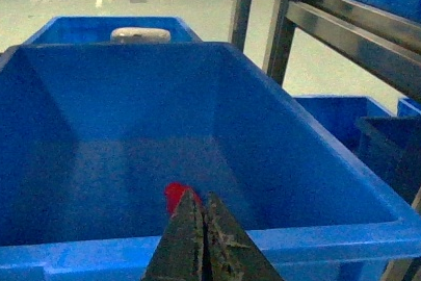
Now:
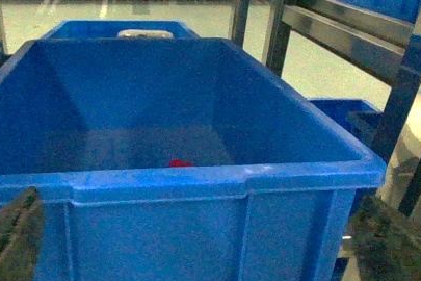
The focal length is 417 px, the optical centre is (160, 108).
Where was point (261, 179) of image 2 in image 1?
[274, 252]
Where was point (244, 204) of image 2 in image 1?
hidden
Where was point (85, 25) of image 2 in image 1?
[78, 21]
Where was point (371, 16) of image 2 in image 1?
[386, 17]
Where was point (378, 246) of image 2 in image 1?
on the gripper
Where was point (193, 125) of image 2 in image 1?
[193, 135]
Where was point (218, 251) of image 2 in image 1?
out of view
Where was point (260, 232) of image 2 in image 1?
out of view
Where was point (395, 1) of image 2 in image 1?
out of view
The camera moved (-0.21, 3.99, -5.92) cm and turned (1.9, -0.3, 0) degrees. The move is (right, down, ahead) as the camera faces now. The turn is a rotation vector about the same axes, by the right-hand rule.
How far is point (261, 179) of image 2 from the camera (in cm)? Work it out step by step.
In image 1: (274, 252)
Lens distortion: small
Without the rotation = (274, 252) rotated by (-1.9, 0.3, 0) degrees = (278, 268)
Disparity in y = 268 - 179 = 89 px
Pixels from centre = 268 - 108 = 160 px
Depth = (focal length × move down - pixels from centre × move ahead) / disparity = (417 × 3.99 - 160 × (-5.92)) / 89 = (1663.83 - (-947.2)) / 89 = 2611.03 / 89 = 29.3 cm
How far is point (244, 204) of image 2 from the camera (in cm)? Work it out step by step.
In image 1: hidden, so can't triangulate
Depth by eye ≈ 30.3 cm
